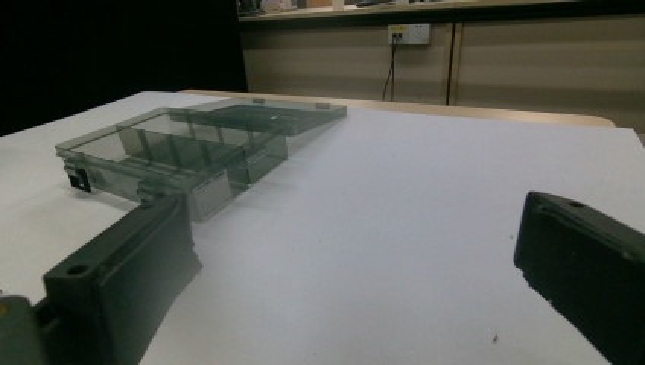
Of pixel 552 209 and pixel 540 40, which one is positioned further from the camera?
pixel 540 40

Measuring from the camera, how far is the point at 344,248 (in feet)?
0.713

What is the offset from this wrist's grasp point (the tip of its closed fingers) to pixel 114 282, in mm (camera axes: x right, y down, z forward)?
(-46, 11, -53)

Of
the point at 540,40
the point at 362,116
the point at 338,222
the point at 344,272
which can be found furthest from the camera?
the point at 540,40

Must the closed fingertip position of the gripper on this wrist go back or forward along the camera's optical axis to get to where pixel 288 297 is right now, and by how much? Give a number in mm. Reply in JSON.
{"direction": "forward", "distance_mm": 75}

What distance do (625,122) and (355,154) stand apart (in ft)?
4.523

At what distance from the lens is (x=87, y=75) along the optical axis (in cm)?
100.2

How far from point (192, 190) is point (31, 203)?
19.9 cm

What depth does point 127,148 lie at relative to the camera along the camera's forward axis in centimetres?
38.2

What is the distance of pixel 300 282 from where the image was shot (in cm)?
19.6

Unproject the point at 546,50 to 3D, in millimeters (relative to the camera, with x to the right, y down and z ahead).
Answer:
(827, -482, 1206)

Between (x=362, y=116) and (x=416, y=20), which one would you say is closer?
(x=362, y=116)

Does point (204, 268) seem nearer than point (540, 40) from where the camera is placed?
Yes

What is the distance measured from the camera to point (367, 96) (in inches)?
64.37

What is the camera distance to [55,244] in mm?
253

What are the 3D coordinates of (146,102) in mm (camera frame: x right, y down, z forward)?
(-327, -148, 614)

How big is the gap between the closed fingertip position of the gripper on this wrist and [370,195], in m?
0.163

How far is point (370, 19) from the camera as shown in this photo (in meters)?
1.449

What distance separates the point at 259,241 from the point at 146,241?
0.166 m

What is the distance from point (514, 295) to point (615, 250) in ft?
0.421

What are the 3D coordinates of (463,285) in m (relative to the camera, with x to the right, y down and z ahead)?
(0.078, 0.057, 0.182)

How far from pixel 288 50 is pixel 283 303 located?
5.605 ft

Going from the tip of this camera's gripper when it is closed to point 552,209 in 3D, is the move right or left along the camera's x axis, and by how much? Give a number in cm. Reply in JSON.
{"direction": "right", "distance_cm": 4.5}

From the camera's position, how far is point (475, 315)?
0.540 ft

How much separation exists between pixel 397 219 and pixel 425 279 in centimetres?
6.0

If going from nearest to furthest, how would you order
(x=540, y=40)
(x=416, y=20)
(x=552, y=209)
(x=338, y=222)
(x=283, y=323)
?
(x=552, y=209) < (x=283, y=323) < (x=338, y=222) < (x=540, y=40) < (x=416, y=20)

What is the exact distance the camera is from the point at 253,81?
1910 mm
